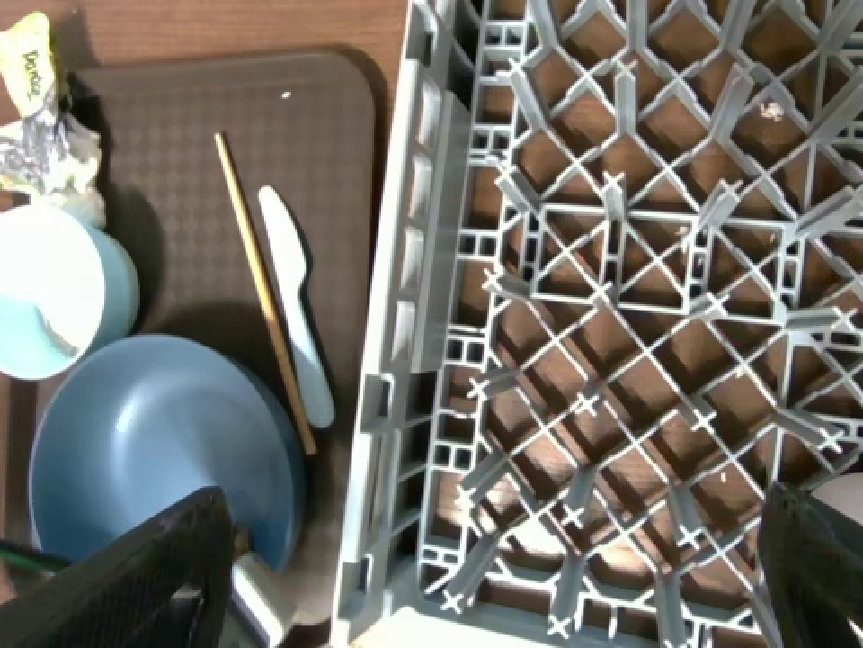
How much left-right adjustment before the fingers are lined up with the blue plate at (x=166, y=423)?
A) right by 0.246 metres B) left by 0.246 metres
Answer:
B
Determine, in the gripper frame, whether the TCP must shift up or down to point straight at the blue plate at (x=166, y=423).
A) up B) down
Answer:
B
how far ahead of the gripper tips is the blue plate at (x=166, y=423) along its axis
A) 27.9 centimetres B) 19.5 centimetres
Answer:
A
